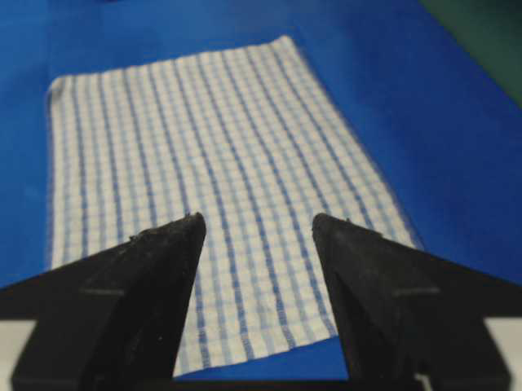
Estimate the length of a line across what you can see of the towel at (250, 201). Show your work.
True size ≈ 27.1 cm
Edge pixels: (52, 237), (381, 178)
Apparent size = √((381 − 52)² + (237 − 178)²) = 334 px
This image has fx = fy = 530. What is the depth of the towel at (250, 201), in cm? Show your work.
Distance from the camera = focal length × true size / apparent size = 530 × 27.1 / 334 = 43.0 cm
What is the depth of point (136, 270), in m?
0.100
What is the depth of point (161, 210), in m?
0.432
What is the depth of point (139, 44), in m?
0.615
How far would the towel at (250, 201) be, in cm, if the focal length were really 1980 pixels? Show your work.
Distance from the camera = focal length × true size / apparent size = 1980 × 27.1 / 334 = 160.7 cm
